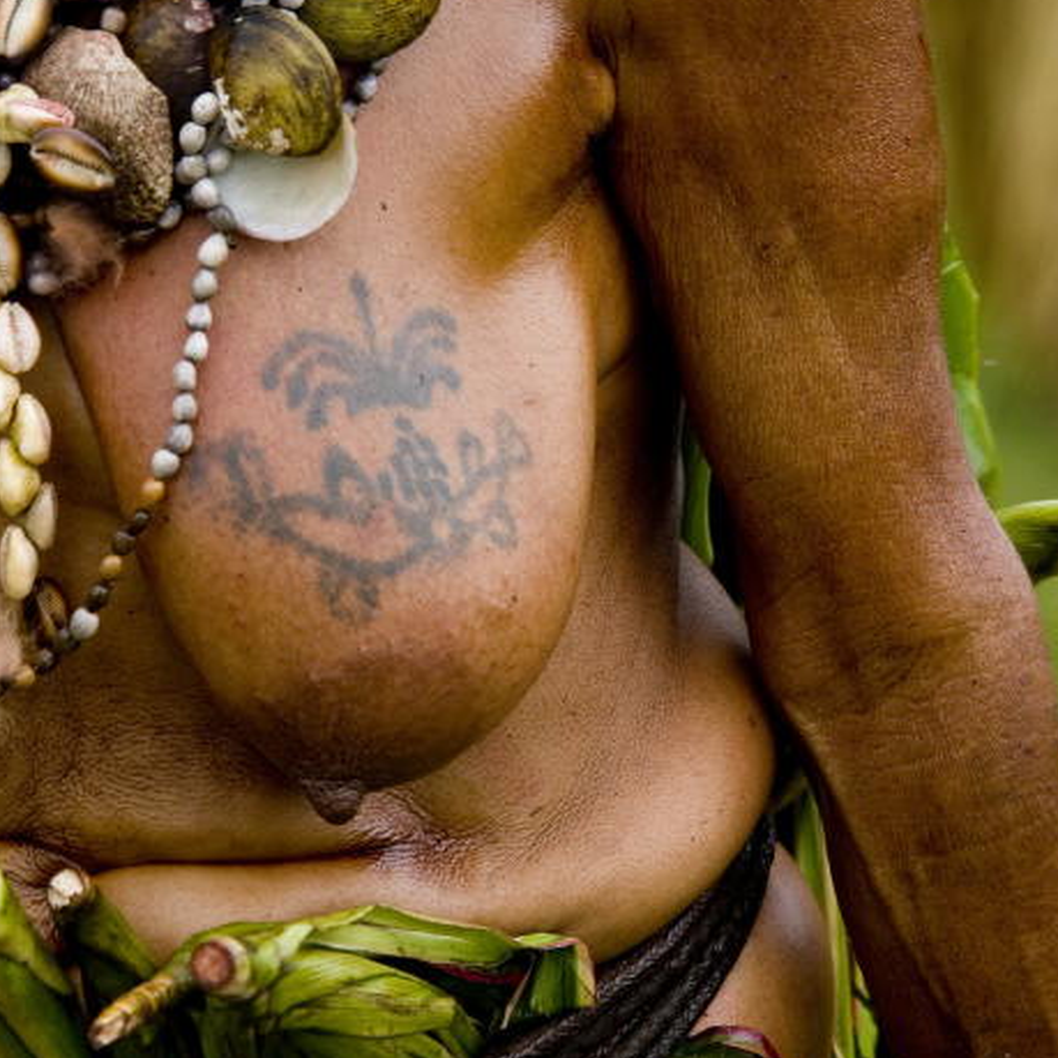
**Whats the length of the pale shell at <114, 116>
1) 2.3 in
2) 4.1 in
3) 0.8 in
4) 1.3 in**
1

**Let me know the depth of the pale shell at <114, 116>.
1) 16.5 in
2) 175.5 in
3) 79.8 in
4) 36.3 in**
4

